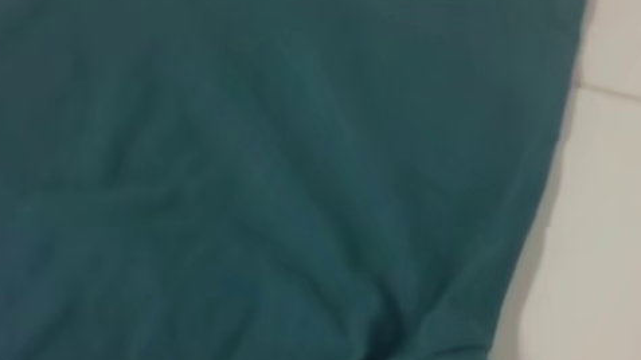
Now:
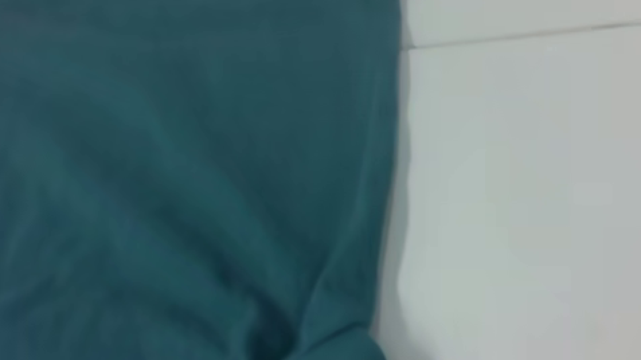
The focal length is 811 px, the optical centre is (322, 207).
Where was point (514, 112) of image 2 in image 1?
out of view
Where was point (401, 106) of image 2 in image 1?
[557, 142]
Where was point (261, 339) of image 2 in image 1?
[379, 330]
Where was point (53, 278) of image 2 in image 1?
[183, 195]
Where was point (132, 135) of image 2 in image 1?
[286, 76]
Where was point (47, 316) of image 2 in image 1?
[171, 232]
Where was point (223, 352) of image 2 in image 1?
[339, 330]
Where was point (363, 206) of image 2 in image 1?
[503, 231]
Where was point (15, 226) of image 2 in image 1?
[154, 129]
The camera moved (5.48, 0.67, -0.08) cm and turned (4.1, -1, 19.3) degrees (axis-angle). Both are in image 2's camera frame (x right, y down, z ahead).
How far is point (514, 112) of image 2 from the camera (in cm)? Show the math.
In image 1: out of view, so can't triangulate
Depth by eye ~ 29.5 cm
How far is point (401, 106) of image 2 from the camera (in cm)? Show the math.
In image 1: (557, 142)
Lens distortion: small
Corrected for the turn = (557, 142) rotated by (-4.1, 1, -19.3) degrees = (546, 123)
Parallax in x = 546 - 401 = 145 px
Pixels from centre = 546 - 322 = 224 px
Depth = (focal length * move right - pixels from centre * move ahead) / parallax = (811 * 5.48 - 224 * (-0.08)) / 145 = (4444.28 - (-17.92)) / 145 = 4462.2 / 145 = 30.8 cm
